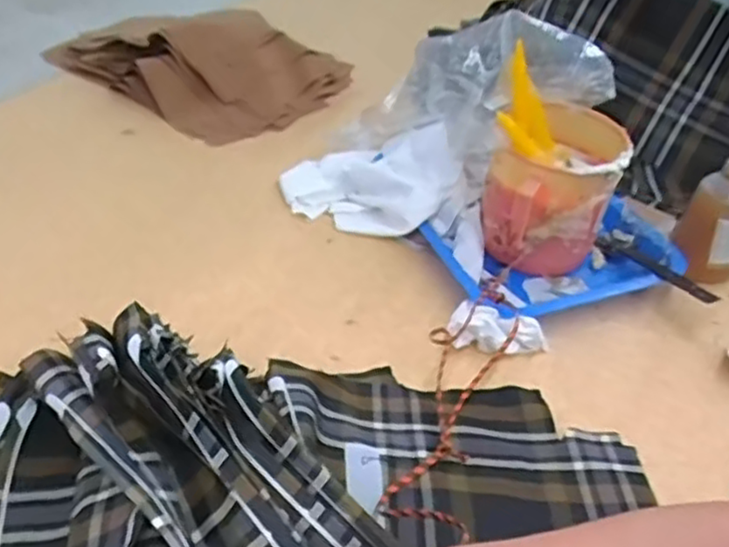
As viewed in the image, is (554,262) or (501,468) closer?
(501,468)

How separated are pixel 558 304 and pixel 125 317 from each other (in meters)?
0.365

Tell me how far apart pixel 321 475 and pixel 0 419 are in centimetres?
21.5

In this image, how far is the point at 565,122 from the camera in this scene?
0.660m

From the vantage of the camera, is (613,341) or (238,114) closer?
(613,341)

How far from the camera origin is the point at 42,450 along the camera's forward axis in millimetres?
456

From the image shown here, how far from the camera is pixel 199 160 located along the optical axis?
76.8 cm

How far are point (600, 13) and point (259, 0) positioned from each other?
99.0cm

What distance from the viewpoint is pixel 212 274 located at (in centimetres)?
64.2

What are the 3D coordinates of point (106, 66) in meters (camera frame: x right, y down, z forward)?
(-0.323, -0.259, 0.879)

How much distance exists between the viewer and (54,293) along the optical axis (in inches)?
23.69

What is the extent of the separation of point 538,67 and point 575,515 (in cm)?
37.6

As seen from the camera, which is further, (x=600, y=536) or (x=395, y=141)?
(x=395, y=141)

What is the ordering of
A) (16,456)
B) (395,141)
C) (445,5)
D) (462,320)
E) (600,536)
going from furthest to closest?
(445,5)
(395,141)
(462,320)
(16,456)
(600,536)

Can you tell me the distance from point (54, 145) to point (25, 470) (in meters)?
0.441

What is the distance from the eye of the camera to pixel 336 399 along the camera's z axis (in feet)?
1.690

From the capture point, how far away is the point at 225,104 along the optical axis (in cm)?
80.5

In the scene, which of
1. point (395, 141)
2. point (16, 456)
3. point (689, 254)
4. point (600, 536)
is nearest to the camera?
point (600, 536)

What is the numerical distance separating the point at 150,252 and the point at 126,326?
224mm

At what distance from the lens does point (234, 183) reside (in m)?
0.748

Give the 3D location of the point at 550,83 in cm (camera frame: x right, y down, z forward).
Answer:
(16.5, -16.9, 62.5)

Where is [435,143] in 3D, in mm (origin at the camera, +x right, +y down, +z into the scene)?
(73, -132, 714)

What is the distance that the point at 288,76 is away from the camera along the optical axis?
0.860 metres
